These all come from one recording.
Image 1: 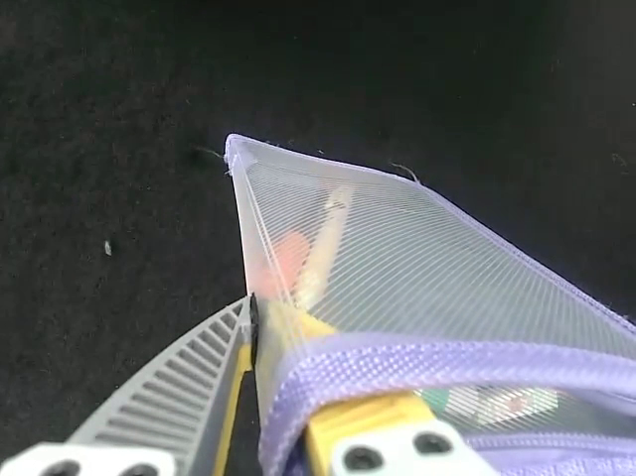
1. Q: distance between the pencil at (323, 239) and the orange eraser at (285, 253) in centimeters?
2.5 centimeters
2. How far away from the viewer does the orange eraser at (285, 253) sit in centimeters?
20.6 centimeters
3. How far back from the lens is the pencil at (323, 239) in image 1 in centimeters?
22.2 centimeters
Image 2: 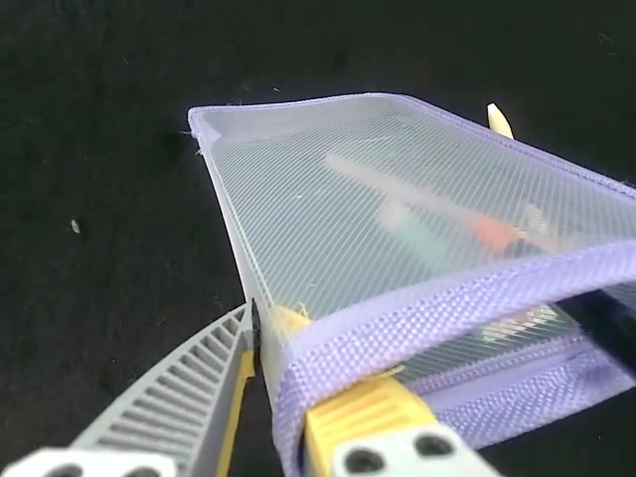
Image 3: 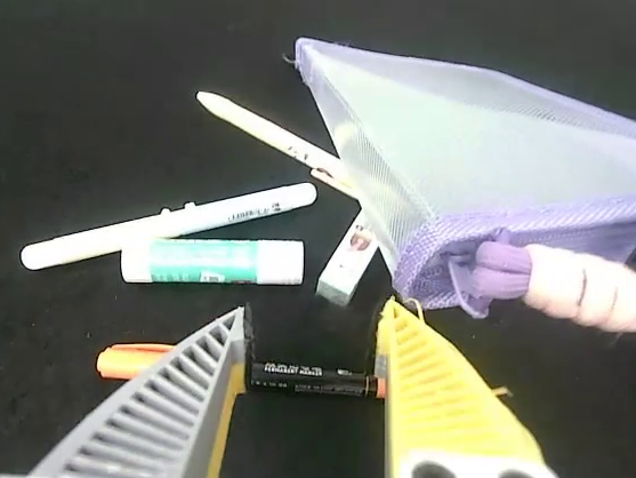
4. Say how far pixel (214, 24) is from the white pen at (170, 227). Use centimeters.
19.4 centimeters
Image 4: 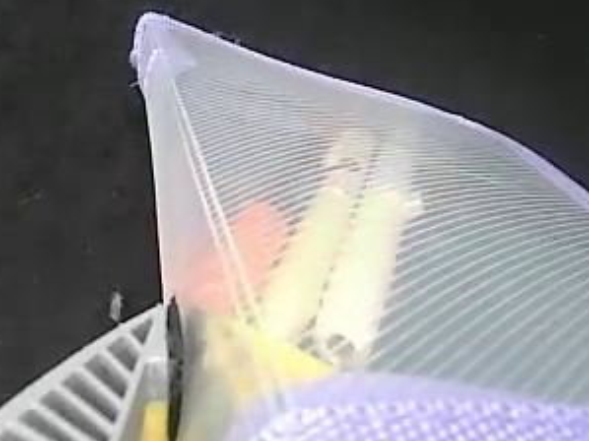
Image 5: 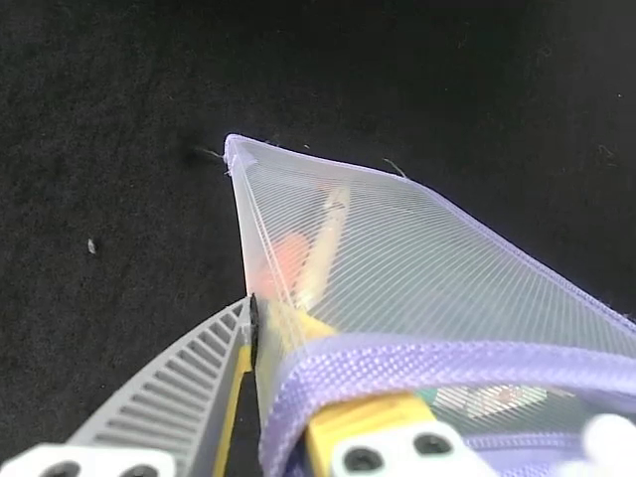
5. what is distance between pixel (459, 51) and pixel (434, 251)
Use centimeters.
16.5 centimeters
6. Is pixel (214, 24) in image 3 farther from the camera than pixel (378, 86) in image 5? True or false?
true
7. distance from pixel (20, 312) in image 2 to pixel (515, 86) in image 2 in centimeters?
32.9 centimeters
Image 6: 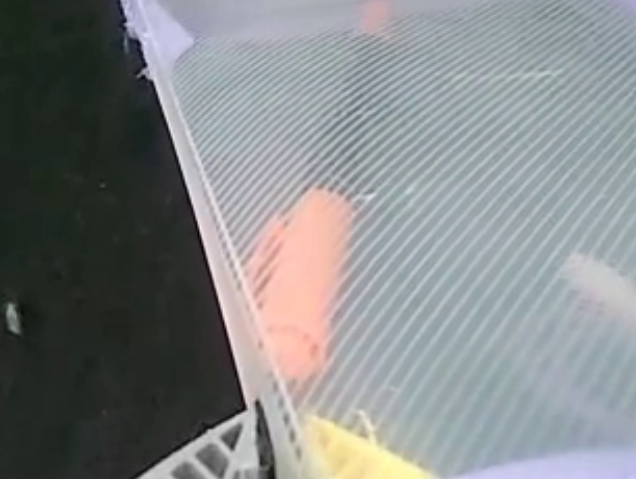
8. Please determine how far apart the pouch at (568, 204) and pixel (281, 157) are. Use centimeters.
7.0 centimeters
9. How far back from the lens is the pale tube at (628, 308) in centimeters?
19.7 centimeters
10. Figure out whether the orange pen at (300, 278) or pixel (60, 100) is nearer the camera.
the orange pen at (300, 278)
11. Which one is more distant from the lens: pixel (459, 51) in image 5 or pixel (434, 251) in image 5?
pixel (459, 51) in image 5
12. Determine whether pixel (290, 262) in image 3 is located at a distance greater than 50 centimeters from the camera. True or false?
false
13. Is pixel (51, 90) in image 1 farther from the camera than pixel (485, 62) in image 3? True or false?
false
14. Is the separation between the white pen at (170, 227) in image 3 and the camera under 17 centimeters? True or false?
false
